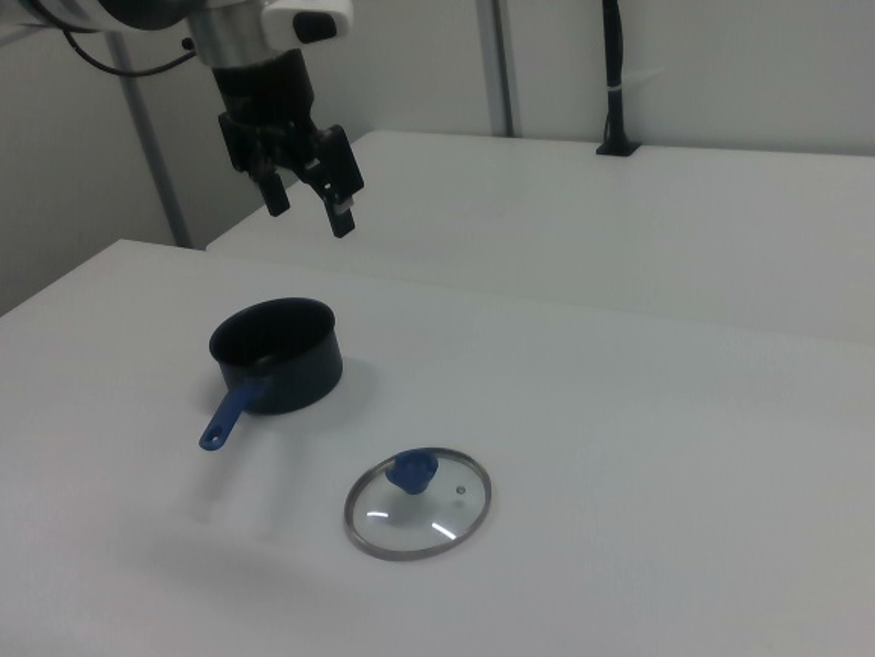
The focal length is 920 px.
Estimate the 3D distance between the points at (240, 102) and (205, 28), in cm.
6.5
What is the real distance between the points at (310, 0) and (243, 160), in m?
0.188
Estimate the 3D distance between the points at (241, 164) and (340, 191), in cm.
13.5
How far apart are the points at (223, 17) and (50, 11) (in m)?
0.120
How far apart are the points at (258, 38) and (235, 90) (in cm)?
5.1
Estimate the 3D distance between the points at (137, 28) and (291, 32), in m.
0.127
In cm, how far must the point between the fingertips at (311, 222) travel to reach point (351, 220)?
5.7
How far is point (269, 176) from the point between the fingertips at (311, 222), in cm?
5.9
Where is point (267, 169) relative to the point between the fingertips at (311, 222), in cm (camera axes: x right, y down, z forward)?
-4.1, -5.0, -0.1
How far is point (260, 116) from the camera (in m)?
0.760
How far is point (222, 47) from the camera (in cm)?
71.9
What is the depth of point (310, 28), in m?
0.727
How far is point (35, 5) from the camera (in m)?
0.656
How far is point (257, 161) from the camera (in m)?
0.831
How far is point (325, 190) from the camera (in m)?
0.799
